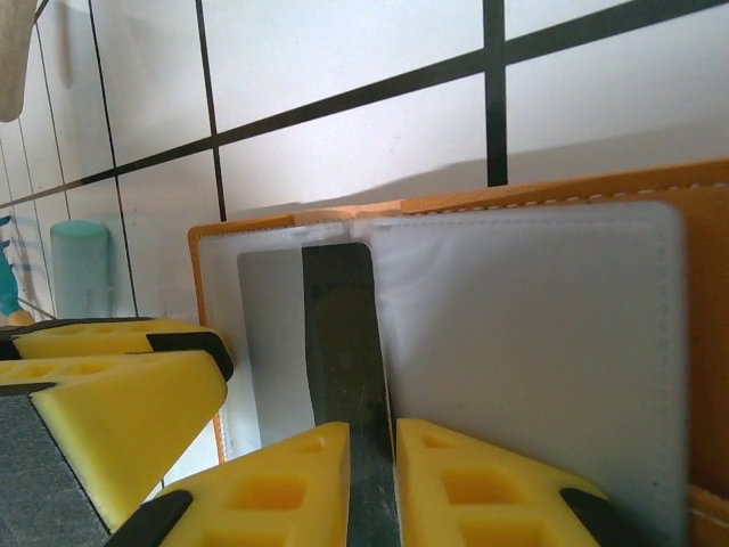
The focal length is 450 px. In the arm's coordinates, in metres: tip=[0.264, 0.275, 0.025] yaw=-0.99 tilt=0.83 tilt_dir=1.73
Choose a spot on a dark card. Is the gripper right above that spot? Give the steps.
Dark card: at (343, 331)
Going straight down, the gripper lands at: (378, 442)
Offset right in the image ≈ -0.010 m
Offset up in the image ≈ 0.022 m
Image right, in the arm's axes = (cos(yaw), sin(yaw)) = (cos(-0.99), sin(-0.99)) = (0.549, -0.836)
Image up, in the arm's axes = (-sin(yaw), cos(yaw)) = (0.836, 0.549)
Move = offset right × image right + offset up × image up = -0.010 × (0.549, -0.836) + 0.022 × (0.836, 0.549) = (0.013, 0.020) m
Target = tip + move = (0.264, 0.275) + (0.013, 0.020) = (0.277, 0.295) m
Length of the move = √(0.013² + 0.020²) = 0.024 m
Lined up (within 0.02 m)? 0.024 ≥ 0.02, so no
